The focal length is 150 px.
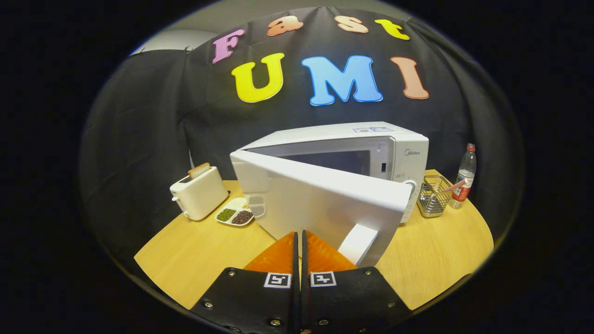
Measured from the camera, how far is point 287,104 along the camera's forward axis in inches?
25.65

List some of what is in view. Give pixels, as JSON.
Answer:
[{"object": "microwave", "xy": [343, 153]}]

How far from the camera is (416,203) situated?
0.35 m

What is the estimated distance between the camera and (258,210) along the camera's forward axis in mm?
305

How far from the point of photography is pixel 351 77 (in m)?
0.54

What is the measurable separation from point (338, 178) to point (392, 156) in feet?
0.51

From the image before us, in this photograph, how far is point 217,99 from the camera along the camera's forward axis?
66.6cm

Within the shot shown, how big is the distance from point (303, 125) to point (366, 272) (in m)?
0.70

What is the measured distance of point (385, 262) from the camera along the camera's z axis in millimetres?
215

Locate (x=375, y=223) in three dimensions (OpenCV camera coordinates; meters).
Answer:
(0.060, 0.047, 0.108)

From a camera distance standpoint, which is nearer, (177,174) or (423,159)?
(423,159)

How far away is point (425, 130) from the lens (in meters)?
0.56

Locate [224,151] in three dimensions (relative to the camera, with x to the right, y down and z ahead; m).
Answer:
(-0.442, -0.141, 0.786)

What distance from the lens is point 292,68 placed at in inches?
22.18

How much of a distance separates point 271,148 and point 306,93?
497 millimetres

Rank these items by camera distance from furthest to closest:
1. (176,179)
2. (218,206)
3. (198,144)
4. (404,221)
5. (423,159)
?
(198,144) → (176,179) → (218,206) → (404,221) → (423,159)

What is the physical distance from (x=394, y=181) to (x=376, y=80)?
0.60 meters

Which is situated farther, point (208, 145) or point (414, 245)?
point (208, 145)
